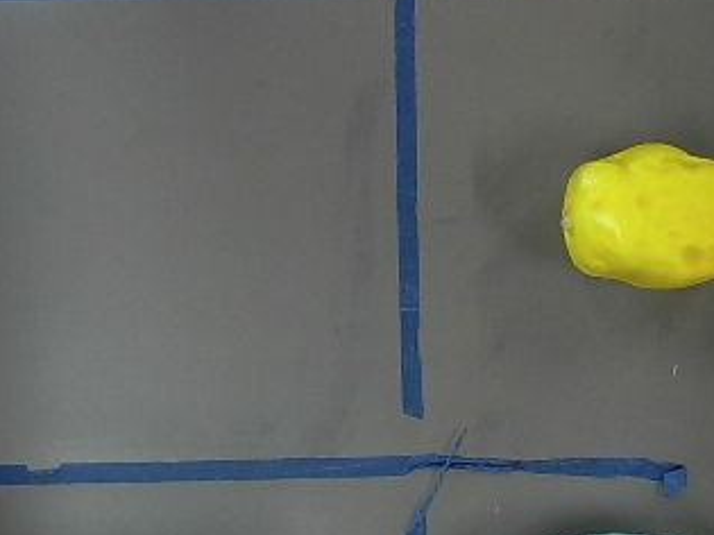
**What is the direct line distance between the surface at (x=82, y=465) and the surface at (x=123, y=26) in centimeters? Number only.**
21.8

**Range to the surface at (x=624, y=148) in centimeters? Number only.**
52.5

**How far back from the lens is the surface at (x=207, y=248) in centimeters? Number only.**
52.0

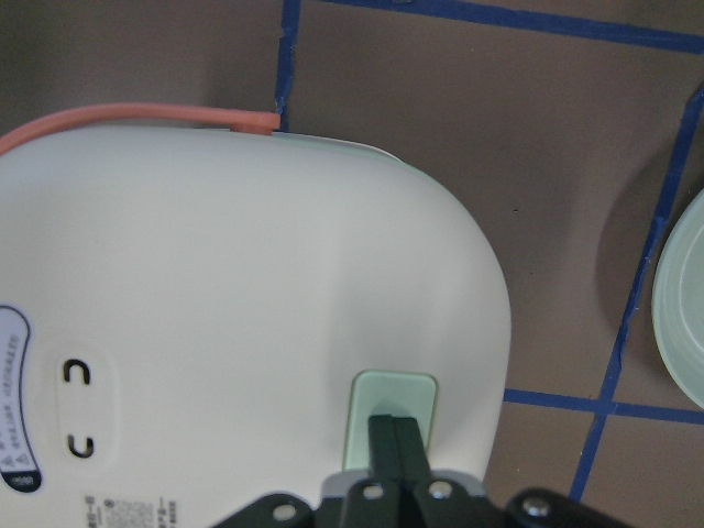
**What is the direct line distance between the surface at (x=443, y=232) and the surface at (x=281, y=272) in centimeters? Number only.**
4.9

**Range to the surface at (x=457, y=381) in centimeters? Number only.**
15.3

**How far back from the lens is the surface at (x=678, y=35) in centimeters? Number only.**
29.3

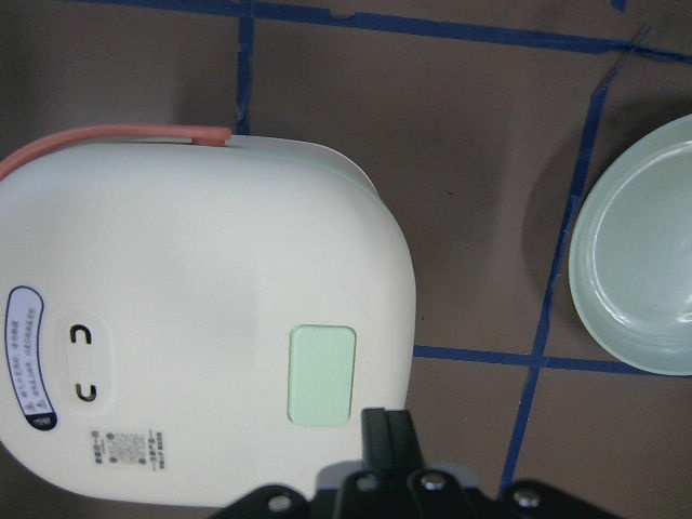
**What is the direct line distance between the surface at (x=169, y=176) and the surface at (x=410, y=309) in centimeters? Number only.**
10.7

**Range to the surface at (x=132, y=451) in centimeters? Number only.**
20.8

**How far back from the lens is the surface at (x=403, y=452) in centimeters? Number only.**
13.1

